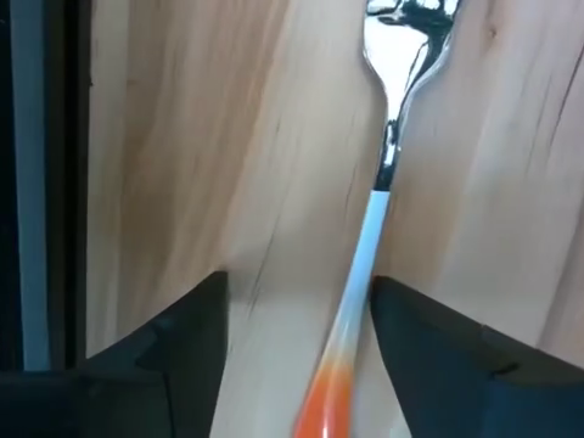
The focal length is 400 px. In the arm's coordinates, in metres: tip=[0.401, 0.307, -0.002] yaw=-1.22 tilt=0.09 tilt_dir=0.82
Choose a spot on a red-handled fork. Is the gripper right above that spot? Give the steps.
Red-handled fork: at (383, 196)
Where the gripper would land: (302, 291)
Gap right in the picture ≈ 0.019 m
Gap up in the picture ≈ 0.028 m
Picture right, in the arm's axes = (cos(yaw), sin(yaw)) = (cos(-1.22), sin(-1.22)) = (0.344, -0.939)
Picture up, in the arm's axes = (-sin(yaw), cos(yaw)) = (0.939, 0.344)
Move = gap right × picture right + gap up × picture up = 0.019 × (0.344, -0.939) + 0.028 × (0.939, 0.344) = (0.033, -0.008) m
New position = tip + move = (0.401, 0.307) + (0.033, -0.008) = (0.434, 0.299) m
Length of the move = √(0.033² + (-0.008)²) = 0.034 m
Lined up (within 0.02 m)? 0.034 ≥ 0.02, so no
